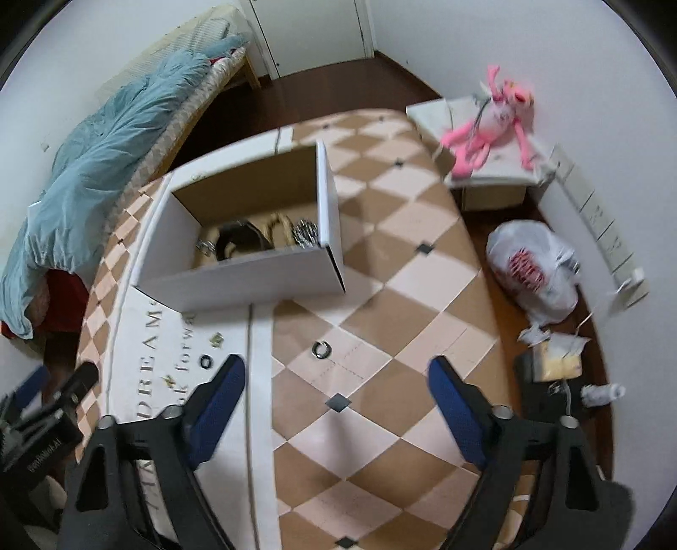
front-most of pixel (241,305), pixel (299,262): pixel (299,262)
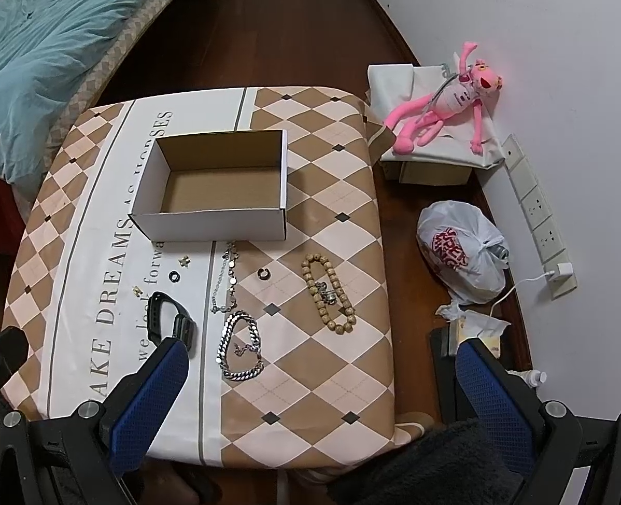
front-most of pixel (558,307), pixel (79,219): pixel (79,219)
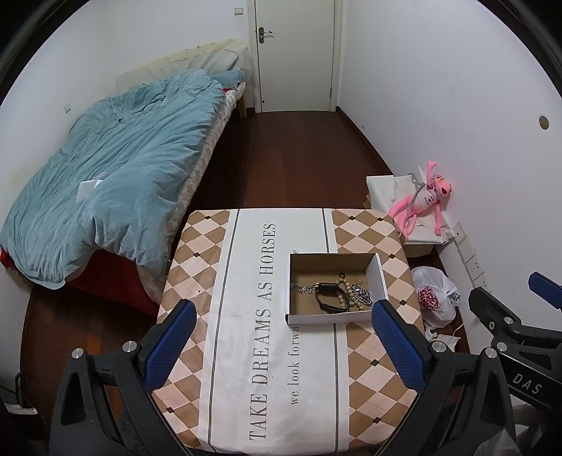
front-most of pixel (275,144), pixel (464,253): pixel (464,253)
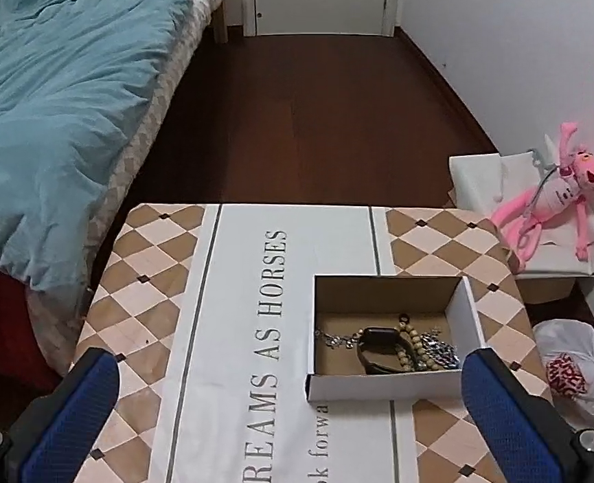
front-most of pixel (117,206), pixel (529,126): pixel (117,206)
